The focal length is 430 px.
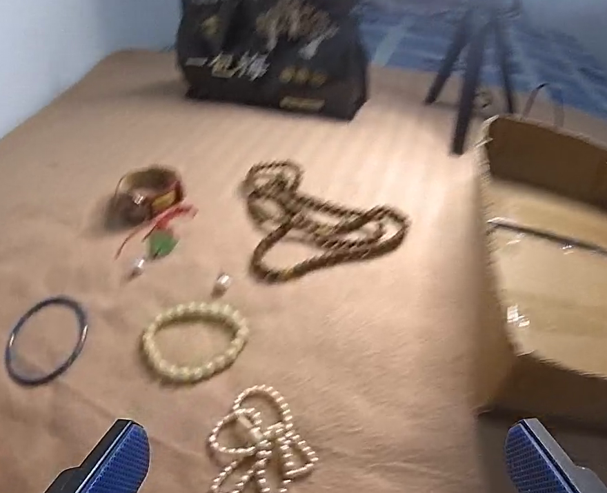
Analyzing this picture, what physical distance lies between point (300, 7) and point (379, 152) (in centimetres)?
18.8

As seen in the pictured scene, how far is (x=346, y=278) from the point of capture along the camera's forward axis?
28.0 centimetres

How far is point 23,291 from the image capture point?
0.922 feet

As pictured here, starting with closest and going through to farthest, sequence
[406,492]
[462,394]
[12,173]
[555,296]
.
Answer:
1. [406,492]
2. [462,394]
3. [555,296]
4. [12,173]

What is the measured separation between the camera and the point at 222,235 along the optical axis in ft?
1.038

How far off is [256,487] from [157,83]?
0.578 m

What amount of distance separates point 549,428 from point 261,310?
0.187m

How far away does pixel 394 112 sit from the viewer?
0.487 m

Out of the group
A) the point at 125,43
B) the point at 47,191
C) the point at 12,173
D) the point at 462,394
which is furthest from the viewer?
the point at 125,43

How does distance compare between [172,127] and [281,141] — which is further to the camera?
[172,127]

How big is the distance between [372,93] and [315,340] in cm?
39.2

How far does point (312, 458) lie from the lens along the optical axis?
0.626 ft

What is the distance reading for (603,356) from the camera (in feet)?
0.715

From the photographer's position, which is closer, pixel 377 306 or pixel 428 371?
pixel 428 371

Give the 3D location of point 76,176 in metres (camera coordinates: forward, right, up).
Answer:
(0.396, -0.237, 0.078)

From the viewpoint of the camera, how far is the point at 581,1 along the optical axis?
1.154 metres

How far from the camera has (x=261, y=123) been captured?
0.459 m

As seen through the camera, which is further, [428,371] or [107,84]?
[107,84]

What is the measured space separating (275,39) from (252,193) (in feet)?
0.707

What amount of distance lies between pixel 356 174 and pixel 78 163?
0.979 feet

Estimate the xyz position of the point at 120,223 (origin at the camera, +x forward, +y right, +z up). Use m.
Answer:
(0.334, -0.153, 0.022)

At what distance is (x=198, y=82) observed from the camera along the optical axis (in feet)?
1.667

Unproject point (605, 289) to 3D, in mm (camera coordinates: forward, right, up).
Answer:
(263, 229, -26)
